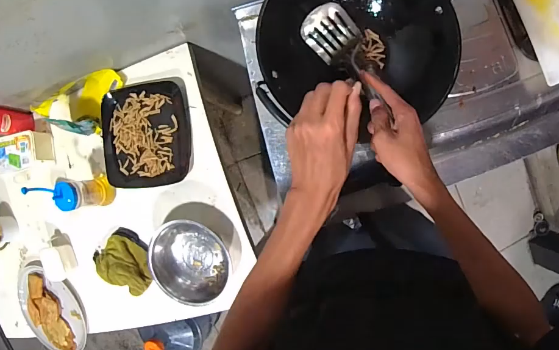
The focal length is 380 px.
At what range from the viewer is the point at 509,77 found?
0.596 metres

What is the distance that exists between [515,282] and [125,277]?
0.778 metres

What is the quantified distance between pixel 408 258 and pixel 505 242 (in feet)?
3.820

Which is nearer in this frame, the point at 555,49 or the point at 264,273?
the point at 264,273

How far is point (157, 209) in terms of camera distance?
0.835 meters

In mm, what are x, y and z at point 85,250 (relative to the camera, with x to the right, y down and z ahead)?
(-502, 212, 859)

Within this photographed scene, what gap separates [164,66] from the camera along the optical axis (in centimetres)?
80.9

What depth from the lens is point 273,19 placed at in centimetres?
52.6

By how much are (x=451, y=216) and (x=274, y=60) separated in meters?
0.338

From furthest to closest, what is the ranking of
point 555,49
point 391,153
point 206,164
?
point 206,164 → point 555,49 → point 391,153

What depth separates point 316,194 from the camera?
0.417 meters

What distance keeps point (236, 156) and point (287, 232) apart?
3.869ft

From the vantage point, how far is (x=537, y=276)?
144.6 cm

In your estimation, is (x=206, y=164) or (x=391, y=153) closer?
(x=391, y=153)

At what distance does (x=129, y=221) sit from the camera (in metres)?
0.847

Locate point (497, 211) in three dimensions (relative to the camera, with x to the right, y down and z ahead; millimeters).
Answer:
(922, 194, 1423)

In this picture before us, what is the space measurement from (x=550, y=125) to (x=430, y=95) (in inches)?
15.54

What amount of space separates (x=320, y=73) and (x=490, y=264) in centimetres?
38.5

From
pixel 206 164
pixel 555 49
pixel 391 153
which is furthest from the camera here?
pixel 206 164

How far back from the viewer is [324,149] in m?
0.391

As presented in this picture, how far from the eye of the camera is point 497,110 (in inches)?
23.90

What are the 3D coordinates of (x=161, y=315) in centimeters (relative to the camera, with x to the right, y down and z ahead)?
(-29.6, 34.5, 83.6)
